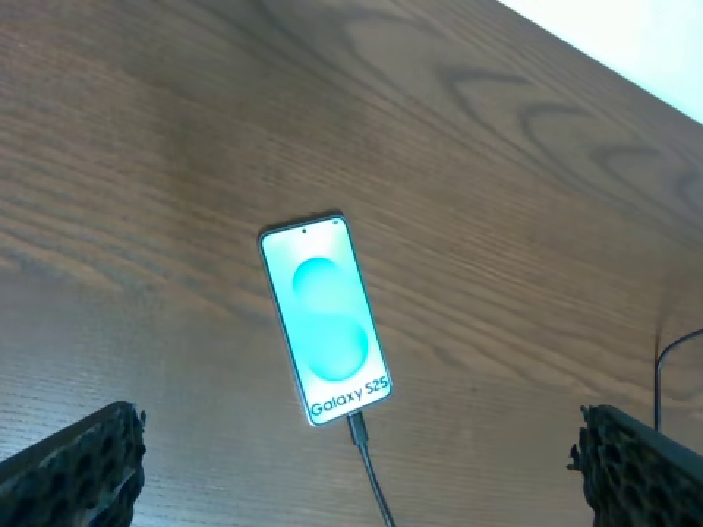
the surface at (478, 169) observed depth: 0.433 metres
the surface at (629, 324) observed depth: 0.497 metres
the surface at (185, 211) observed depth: 0.330 metres
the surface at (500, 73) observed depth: 0.452 metres
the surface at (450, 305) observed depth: 0.410 metres
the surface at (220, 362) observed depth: 0.331 metres
